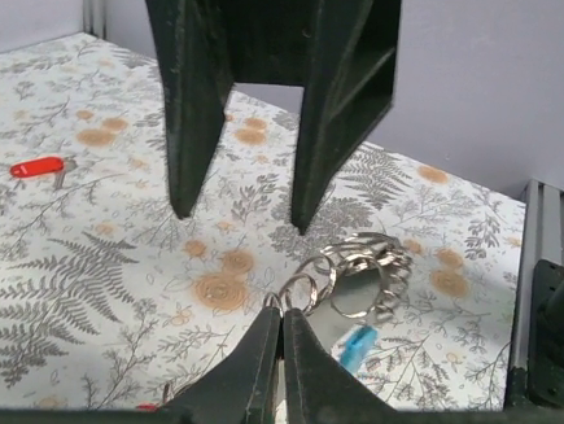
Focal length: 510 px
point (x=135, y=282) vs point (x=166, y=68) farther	Point (x=135, y=282)
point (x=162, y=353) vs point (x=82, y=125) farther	Point (x=82, y=125)
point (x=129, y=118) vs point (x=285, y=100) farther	Point (x=285, y=100)
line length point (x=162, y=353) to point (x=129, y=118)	36 centimetres
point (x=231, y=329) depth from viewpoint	38 centimetres
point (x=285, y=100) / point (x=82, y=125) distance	30 centimetres
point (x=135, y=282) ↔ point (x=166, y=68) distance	26 centimetres
